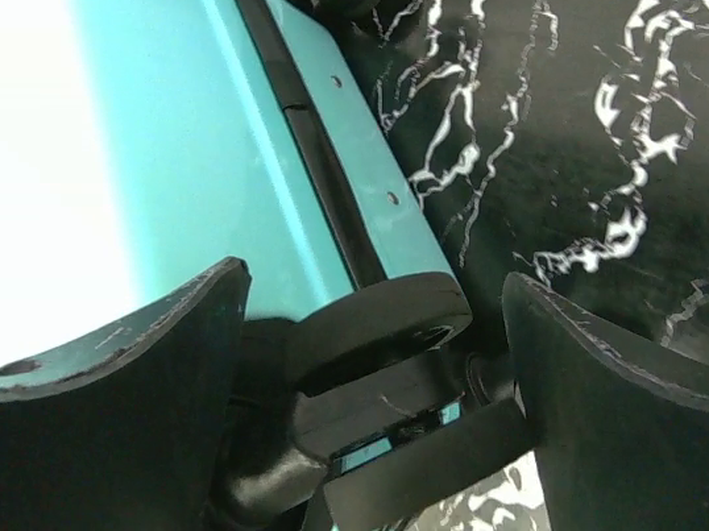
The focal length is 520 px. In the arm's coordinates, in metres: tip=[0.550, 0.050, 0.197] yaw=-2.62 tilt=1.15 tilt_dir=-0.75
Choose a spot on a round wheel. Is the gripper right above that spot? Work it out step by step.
Round wheel: at (398, 319)
Where the gripper would land: (377, 287)
Gap right in the picture ≈ 0.006 m
Gap up in the picture ≈ -0.009 m
Picture right, in the arm's axes = (cos(yaw), sin(yaw)) = (cos(-2.62), sin(-2.62)) = (-0.867, -0.498)
Picture up, in the arm's axes = (-sin(yaw), cos(yaw)) = (0.498, -0.867)
Move = gap right × picture right + gap up × picture up = 0.006 × (-0.867, -0.498) + (-0.009) × (0.498, -0.867) = (-0.010, 0.005) m
New position = tip + move = (0.550, 0.050) + (-0.010, 0.005) = (0.540, 0.055) m
Length of the move = √((-0.010)² + 0.005²) = 0.011 m
Lined up (within 0.02 m)? 0.011 < 0.02, so yes
